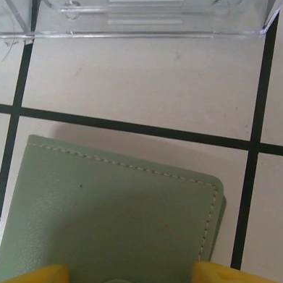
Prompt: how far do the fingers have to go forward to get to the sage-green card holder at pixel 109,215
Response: 1.2 centimetres.

